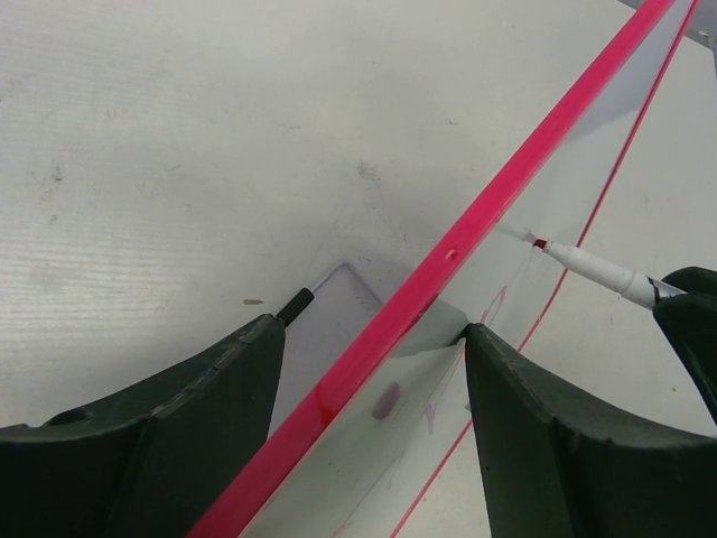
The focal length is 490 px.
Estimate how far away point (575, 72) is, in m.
0.525
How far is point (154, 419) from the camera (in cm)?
7.5
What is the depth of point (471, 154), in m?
0.424
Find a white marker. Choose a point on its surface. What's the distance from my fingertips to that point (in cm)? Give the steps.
Where the fingertips would meet: at (371, 330), depth ≈ 14.9 cm
White marker: at (636, 286), depth ≈ 15.5 cm
Forward = object depth − fingertip depth = 15.5 − 14.9 = 0.6 cm
Right of the fingertips ≈ 8.5 cm
Down from the fingertips ≈ -1.3 cm
Distance = √(forward² + right² + down²) = √(0.6² + 8.5² + (-1.3)²) = 8.6 cm
